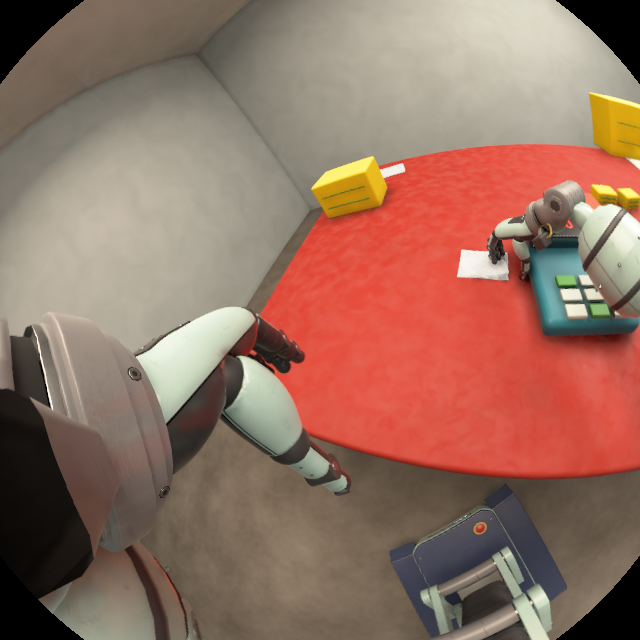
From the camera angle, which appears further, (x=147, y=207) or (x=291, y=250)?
(x=291, y=250)

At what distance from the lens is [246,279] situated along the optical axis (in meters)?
2.425

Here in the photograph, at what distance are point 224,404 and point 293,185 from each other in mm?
3474

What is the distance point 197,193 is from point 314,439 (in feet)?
7.523

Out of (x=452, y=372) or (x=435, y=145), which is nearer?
(x=452, y=372)

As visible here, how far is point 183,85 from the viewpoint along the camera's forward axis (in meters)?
1.406

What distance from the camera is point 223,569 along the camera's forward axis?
0.812 m

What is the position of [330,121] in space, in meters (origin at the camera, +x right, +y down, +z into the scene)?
(0.117, -2.212, 2.026)

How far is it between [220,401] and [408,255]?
60.9 cm

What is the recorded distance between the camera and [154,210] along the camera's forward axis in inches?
61.18

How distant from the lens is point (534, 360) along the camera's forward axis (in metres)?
0.282

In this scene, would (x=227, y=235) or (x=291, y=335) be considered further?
(x=227, y=235)

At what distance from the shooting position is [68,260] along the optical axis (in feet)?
3.291

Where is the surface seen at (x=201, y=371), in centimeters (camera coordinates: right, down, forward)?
(-3.7, 1.6, 6.7)

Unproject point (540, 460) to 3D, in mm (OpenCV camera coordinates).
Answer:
(316, 201, 195)

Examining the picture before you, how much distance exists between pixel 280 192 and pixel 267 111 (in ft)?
3.677

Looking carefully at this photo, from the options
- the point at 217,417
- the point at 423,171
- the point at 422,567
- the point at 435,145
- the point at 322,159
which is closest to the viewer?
the point at 217,417

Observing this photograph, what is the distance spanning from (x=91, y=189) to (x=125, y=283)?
0.866 metres

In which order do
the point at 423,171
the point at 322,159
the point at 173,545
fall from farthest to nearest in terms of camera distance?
the point at 322,159 > the point at 173,545 > the point at 423,171

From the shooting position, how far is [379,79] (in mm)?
1439

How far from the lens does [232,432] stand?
4.896 ft

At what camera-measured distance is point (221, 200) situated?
6.892 ft

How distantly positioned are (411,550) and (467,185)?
135.5 cm
